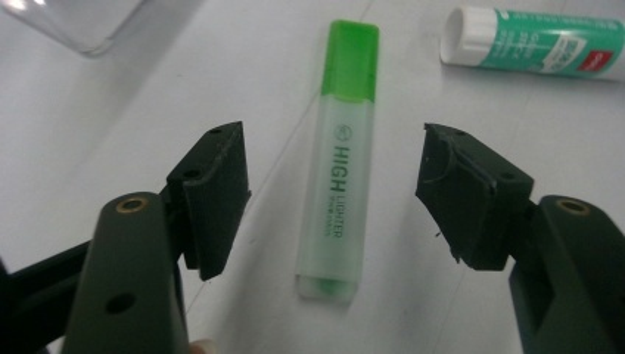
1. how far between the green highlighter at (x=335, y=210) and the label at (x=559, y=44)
Roughly 12.2 cm.
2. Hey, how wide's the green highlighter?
Close to 2.3 cm.
